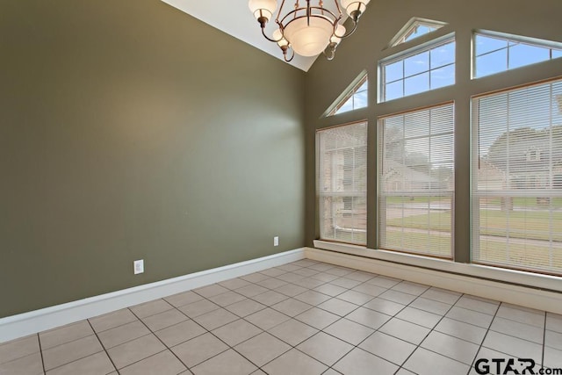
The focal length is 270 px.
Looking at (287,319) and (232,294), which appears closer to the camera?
(287,319)

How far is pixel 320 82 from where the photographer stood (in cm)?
411

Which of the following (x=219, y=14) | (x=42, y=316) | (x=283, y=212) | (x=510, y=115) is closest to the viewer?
(x=42, y=316)

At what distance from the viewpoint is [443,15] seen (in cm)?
293

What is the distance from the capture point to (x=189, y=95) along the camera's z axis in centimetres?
294

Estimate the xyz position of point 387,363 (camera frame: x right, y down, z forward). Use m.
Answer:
(0.68, 1.12, 1.69)

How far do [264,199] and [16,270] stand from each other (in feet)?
8.21

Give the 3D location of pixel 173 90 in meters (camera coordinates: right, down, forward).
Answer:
(-1.14, -1.04, 2.82)

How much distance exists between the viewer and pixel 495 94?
2.63m

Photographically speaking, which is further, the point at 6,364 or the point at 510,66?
the point at 510,66

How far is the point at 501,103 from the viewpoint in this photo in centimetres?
261

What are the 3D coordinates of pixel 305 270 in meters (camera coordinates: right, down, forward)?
(0.34, 1.15, 3.69)

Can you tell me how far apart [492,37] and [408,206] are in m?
1.93

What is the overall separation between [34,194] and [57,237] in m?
0.38

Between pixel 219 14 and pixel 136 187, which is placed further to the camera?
pixel 219 14

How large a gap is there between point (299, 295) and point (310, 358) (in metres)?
1.04

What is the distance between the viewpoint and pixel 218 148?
3.19m

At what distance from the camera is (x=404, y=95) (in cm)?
328

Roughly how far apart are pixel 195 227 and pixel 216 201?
39 centimetres

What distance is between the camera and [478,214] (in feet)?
9.02

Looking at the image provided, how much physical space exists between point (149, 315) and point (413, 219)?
2.99 metres

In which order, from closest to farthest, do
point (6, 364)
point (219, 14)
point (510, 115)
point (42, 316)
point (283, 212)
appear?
1. point (6, 364)
2. point (42, 316)
3. point (510, 115)
4. point (219, 14)
5. point (283, 212)

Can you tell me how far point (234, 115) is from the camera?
3.36 m
